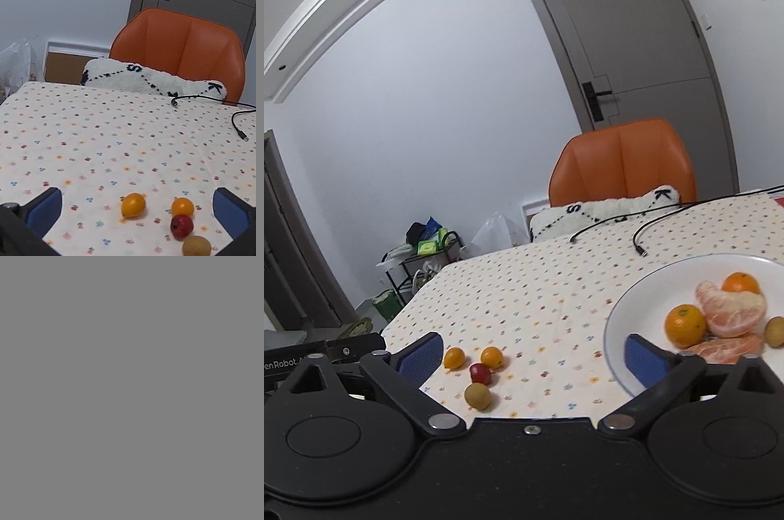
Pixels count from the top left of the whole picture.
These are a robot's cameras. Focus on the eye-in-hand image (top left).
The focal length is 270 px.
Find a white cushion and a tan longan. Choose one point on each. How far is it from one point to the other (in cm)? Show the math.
White cushion: at (152, 78), depth ≈ 86.4 cm
Tan longan: at (196, 248), depth ≈ 22.9 cm
Difference across the image ≈ 27.0 cm
Depth difference = 86.4 - 22.9 = 63.5 cm
Total distance = sqrt(difference across the image^2 + depth difference^2) = sqrt(27.0^2 + 63.5^2) = 69.0 cm
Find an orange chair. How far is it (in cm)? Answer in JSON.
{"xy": [179, 52], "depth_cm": 95.1}
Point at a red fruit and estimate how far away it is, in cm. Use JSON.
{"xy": [181, 227], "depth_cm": 25.3}
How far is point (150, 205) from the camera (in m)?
0.297
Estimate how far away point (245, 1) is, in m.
1.621
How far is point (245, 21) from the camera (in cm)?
169.4
